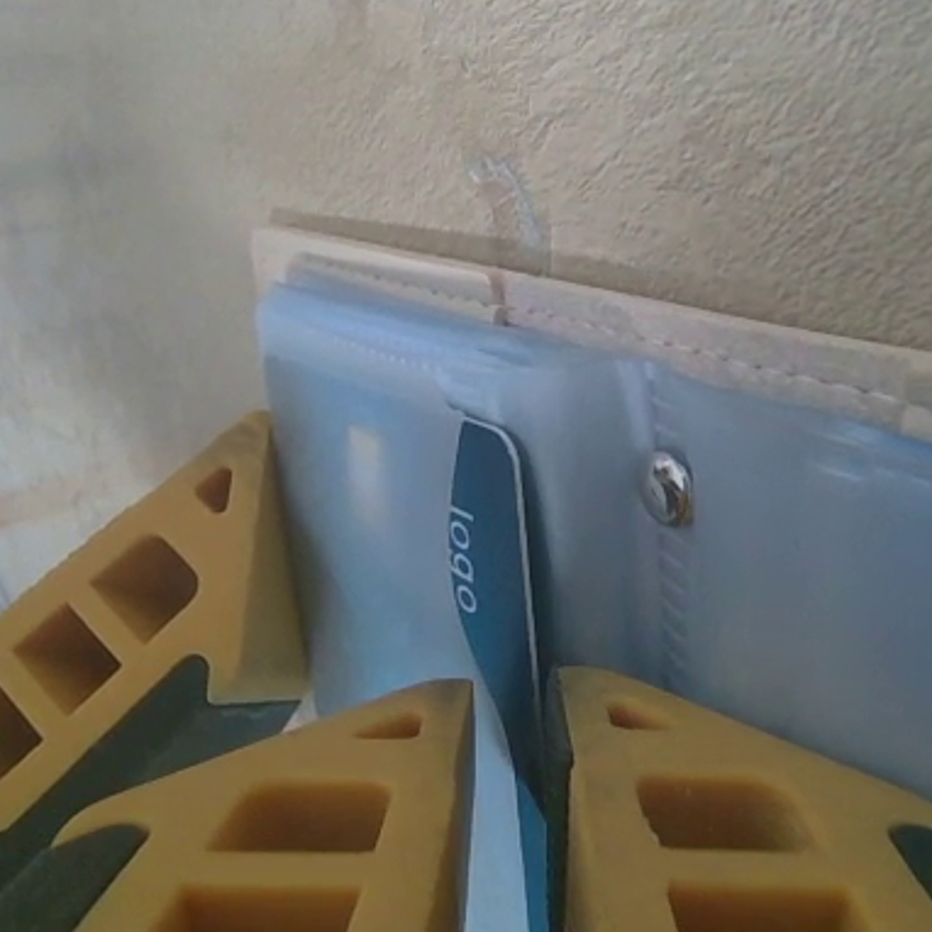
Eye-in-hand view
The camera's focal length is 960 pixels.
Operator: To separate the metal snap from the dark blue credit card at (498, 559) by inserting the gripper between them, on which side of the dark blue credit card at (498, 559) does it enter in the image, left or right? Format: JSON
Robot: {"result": "right"}
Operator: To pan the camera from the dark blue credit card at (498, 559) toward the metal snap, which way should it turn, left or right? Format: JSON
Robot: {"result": "right"}
